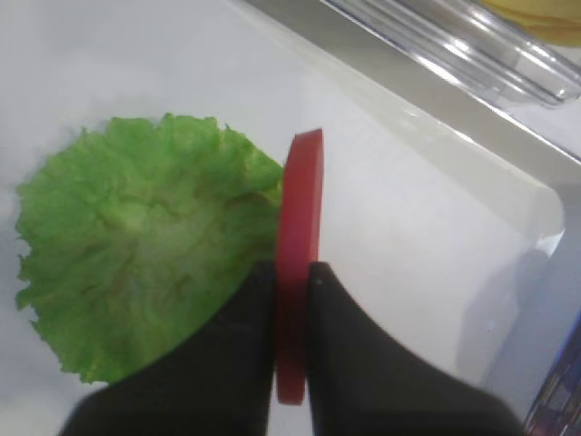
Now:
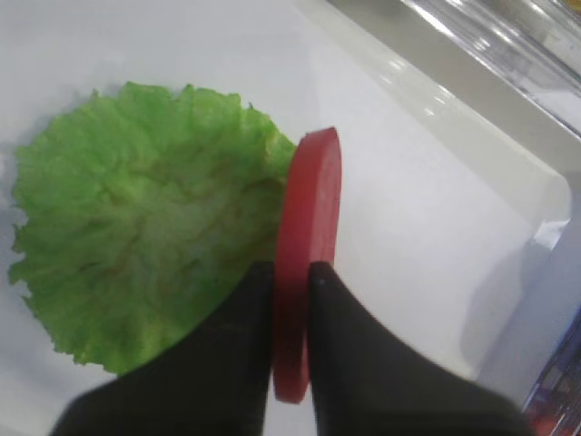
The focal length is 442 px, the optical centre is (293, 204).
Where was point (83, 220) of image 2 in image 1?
[81, 246]
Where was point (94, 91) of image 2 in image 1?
[83, 128]
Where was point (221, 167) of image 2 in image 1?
[204, 187]
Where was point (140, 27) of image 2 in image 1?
[125, 68]
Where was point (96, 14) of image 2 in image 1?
[85, 60]
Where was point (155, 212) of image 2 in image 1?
[146, 233]
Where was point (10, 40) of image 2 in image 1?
[10, 90]
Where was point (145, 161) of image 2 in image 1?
[133, 187]
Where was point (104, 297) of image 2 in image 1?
[104, 317]
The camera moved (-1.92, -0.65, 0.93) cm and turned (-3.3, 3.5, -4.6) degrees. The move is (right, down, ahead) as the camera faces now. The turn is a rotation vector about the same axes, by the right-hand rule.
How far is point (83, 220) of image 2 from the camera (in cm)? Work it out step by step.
Match in image 1: (81, 246)
Lens distortion: small
Without the rotation = (81, 246) rotated by (3.3, -3.5, 4.6) degrees = (46, 203)
Parallax in x = 46 - 83 = -37 px
Pixels from centre = 46 - 293 = -247 px
Depth = (focal length · move right - pixels from centre · move ahead) / parallax = (442 · (-1.92) - (-247) · 0.93) / (-37) = (-848.64 - (-229.71)) / (-37) = -618.93 / (-37) = 16.7 cm
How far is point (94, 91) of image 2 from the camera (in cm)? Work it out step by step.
Match in image 1: (83, 128)
Lens distortion: small
Without the rotation = (83, 128) rotated by (3.3, -3.5, 4.6) degrees = (54, 80)
Parallax in x = 54 - 94 = -40 px
Pixels from centre = 54 - 293 = -239 px
Depth = (focal length · move right - pixels from centre · move ahead) / parallax = (442 · (-1.92) - (-239) · 0.93) / (-40) = (-848.64 - (-222.27)) / (-40) = -626.37 / (-40) = 15.7 cm
